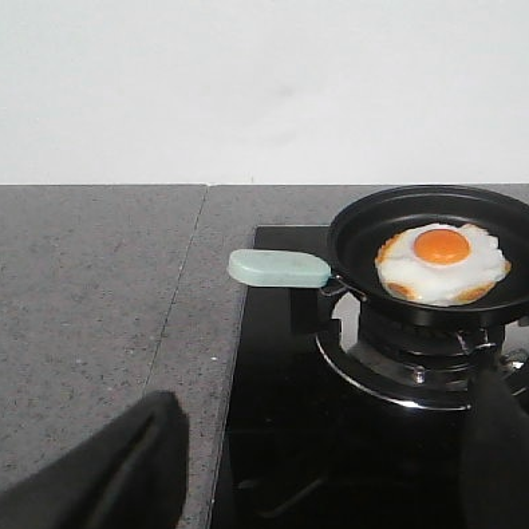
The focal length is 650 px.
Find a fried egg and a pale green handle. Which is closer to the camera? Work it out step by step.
Fried egg: at (435, 264), depth ≈ 45.2 cm
Pale green handle: at (275, 268), depth ≈ 37.7 cm
Comparison: 37.7 < 45.2
Closer: pale green handle
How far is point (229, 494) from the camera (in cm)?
38.3
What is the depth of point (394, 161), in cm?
70.9
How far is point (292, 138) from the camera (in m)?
0.691
